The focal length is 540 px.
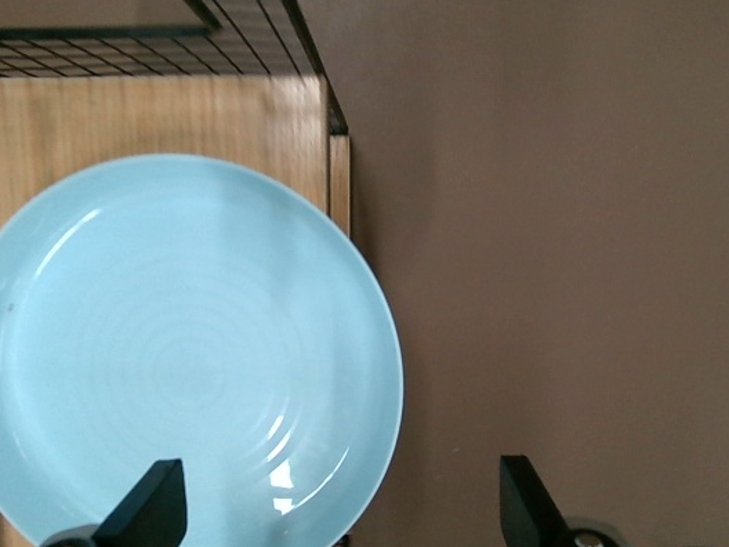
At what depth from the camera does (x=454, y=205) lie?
15.03 inches

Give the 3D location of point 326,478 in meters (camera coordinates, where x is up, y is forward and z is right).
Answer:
(-0.085, 0.221, -0.016)

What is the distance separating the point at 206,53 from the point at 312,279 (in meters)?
0.243

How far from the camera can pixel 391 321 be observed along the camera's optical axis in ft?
0.677

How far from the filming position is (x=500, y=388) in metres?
0.393

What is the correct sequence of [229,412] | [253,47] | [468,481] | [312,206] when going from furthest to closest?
[468,481], [253,47], [229,412], [312,206]

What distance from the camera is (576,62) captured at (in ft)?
1.210

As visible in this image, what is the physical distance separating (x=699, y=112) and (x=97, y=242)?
391 mm

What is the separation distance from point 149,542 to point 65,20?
1.258 feet

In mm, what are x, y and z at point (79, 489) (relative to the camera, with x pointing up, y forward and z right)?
(-90, 224, -119)

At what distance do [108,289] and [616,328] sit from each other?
336 millimetres

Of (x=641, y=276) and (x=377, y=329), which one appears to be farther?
(x=641, y=276)

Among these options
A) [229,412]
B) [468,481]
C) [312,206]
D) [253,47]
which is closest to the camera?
[312,206]

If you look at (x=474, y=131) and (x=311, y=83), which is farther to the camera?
(x=474, y=131)

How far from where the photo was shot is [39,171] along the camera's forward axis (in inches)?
8.96

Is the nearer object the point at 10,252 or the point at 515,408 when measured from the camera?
the point at 10,252

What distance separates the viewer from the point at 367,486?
209mm

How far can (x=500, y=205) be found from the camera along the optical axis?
1.249 feet

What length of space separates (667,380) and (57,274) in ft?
1.304

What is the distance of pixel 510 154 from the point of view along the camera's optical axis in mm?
377

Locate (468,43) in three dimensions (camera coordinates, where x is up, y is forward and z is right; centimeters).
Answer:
(16.1, 37.0, 7.3)

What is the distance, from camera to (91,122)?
8.86 inches

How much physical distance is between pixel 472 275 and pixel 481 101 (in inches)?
4.86
